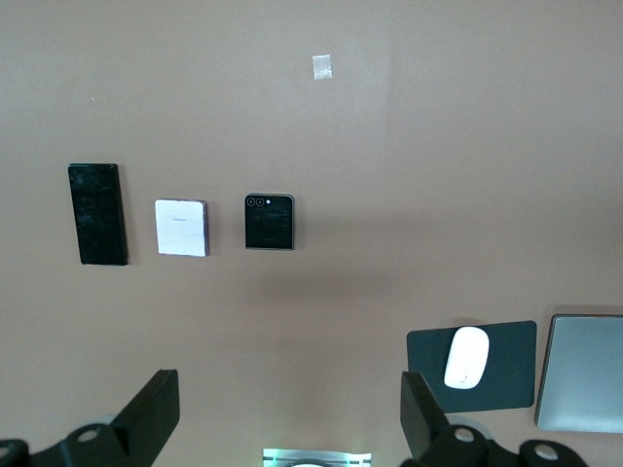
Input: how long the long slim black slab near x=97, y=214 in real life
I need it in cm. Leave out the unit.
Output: 15.6
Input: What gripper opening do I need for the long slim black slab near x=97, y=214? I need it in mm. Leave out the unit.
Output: 75
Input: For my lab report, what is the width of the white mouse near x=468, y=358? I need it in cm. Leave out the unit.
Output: 6.3
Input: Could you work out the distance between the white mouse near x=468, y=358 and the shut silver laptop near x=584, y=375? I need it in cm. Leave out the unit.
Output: 19.3
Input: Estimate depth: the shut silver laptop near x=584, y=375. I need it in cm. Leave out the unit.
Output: 60.9
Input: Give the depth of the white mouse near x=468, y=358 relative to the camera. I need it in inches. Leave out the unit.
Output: 23.8
